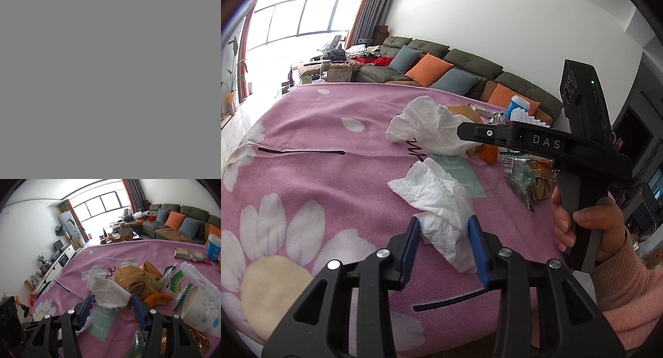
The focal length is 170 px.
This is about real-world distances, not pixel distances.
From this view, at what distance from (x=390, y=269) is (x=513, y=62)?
1.952 m

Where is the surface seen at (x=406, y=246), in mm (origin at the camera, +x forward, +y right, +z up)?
(83, -20, -36)

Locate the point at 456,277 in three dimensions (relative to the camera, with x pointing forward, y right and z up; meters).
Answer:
(0.106, 0.009, -0.071)

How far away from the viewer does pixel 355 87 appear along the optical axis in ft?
0.911

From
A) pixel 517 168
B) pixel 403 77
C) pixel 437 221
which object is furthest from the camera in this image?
pixel 403 77

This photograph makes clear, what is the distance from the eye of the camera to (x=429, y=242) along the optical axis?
4.60 inches

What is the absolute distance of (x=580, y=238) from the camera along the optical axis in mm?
120

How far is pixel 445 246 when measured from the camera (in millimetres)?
105

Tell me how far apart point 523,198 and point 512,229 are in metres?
0.056

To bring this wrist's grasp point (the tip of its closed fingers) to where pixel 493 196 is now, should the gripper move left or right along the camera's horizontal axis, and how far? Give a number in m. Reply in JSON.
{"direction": "right", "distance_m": 0.054}

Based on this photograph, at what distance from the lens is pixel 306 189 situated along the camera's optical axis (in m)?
0.104

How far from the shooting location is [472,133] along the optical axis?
0.151m

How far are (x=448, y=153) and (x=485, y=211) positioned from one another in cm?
7.9

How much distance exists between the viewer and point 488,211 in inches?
6.44

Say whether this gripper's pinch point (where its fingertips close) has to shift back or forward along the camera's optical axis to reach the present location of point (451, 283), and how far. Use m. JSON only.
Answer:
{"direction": "back", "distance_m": 0.029}

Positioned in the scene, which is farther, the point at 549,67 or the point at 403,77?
the point at 403,77

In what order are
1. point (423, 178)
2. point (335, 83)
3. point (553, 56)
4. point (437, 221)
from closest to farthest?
point (437, 221), point (423, 178), point (335, 83), point (553, 56)

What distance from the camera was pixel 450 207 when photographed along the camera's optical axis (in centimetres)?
11.1

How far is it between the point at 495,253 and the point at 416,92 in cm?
35.6

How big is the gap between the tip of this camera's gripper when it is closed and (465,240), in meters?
0.028

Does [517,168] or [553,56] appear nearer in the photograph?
[517,168]

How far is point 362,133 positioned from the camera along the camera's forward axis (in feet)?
0.602

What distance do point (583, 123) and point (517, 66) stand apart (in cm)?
179.1

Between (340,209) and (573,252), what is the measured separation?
220 millimetres

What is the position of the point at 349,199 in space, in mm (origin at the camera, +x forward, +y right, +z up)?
(118, -74, -17)

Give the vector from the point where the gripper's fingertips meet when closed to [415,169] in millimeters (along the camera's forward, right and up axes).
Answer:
(7, -23, 41)

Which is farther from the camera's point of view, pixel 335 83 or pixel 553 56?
pixel 553 56
